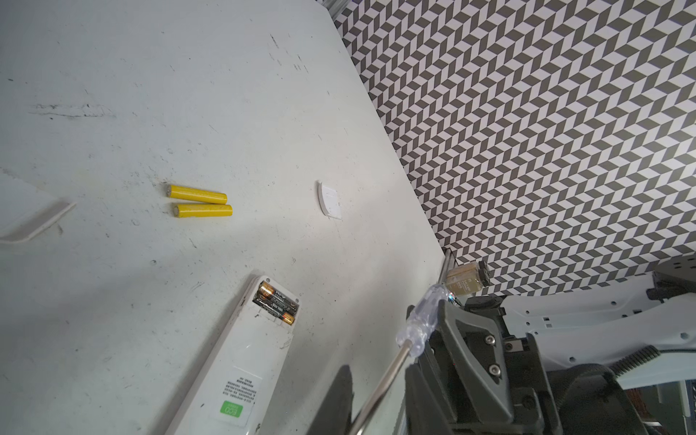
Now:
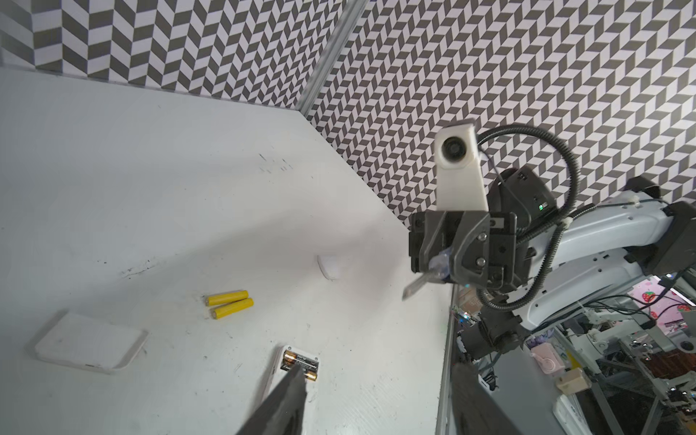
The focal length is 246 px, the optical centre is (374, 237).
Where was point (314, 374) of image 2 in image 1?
[292, 318]
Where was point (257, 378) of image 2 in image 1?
[220, 305]
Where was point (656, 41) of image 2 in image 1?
out of view
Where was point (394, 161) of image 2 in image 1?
[420, 111]
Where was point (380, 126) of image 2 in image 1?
[416, 63]
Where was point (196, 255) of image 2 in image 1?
[163, 127]
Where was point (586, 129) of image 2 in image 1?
[636, 140]
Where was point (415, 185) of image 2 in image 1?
[435, 146]
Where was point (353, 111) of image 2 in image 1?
[391, 33]
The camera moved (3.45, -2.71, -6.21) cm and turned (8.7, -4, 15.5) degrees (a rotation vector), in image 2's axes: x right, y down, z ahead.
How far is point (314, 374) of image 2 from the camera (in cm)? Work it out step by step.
Same point in image 1: (292, 318)
Lens distortion: small, but non-square pixels can throw off triangulation
Estimated depth ~ 29.7 cm
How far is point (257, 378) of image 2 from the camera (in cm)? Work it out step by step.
Same point in image 1: (220, 305)
Lens distortion: small, but non-square pixels can throw off triangulation
Estimated depth ~ 26.2 cm
